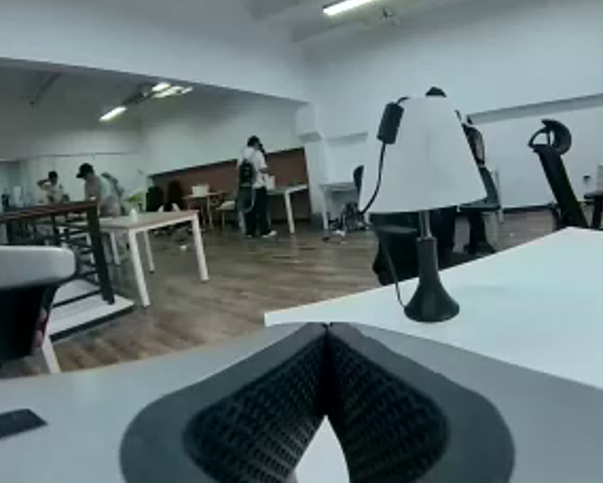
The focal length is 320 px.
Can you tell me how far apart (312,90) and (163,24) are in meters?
2.885

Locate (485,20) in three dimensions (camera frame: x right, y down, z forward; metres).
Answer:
(2.475, -2.863, 3.197)

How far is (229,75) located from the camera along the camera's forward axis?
3760mm

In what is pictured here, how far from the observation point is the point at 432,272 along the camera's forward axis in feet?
1.828

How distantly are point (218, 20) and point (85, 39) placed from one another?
1.783 m

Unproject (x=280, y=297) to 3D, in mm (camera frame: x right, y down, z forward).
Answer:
(-180, 478, 2764)

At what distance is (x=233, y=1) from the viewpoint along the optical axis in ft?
11.655

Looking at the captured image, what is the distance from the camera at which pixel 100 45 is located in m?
2.501

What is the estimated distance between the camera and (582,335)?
38.5cm

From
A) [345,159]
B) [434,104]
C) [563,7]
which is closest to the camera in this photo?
[434,104]

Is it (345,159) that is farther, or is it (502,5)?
(345,159)

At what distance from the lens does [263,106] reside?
5.271 m

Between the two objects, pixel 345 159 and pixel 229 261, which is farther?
pixel 345 159

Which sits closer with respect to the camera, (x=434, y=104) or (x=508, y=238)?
(x=434, y=104)

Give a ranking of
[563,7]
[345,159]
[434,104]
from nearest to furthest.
[434,104]
[563,7]
[345,159]

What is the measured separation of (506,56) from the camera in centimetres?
322.1

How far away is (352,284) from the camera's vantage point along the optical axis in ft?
8.902

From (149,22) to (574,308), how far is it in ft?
13.249

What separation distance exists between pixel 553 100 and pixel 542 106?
0.529 feet

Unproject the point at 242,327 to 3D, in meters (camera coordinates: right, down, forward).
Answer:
(-0.423, 0.619, 2.323)

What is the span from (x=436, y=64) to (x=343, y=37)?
1664mm

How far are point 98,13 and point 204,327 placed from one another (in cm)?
309.6

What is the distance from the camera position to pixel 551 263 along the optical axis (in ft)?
2.090
